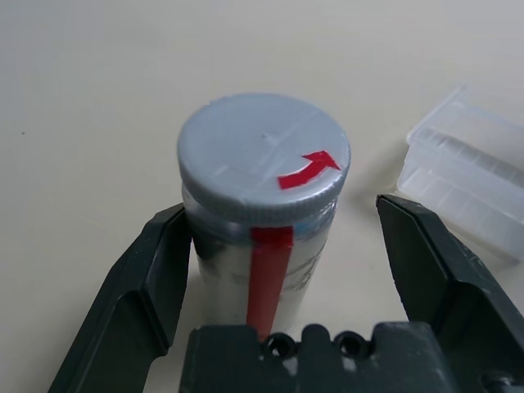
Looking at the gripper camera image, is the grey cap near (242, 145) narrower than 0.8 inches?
nope
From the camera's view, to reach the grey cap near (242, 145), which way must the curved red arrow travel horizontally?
left
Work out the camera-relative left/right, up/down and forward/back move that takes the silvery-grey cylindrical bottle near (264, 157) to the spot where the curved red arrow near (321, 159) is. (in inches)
0.6 inches to the right, 0.0 inches down, 0.0 inches forward
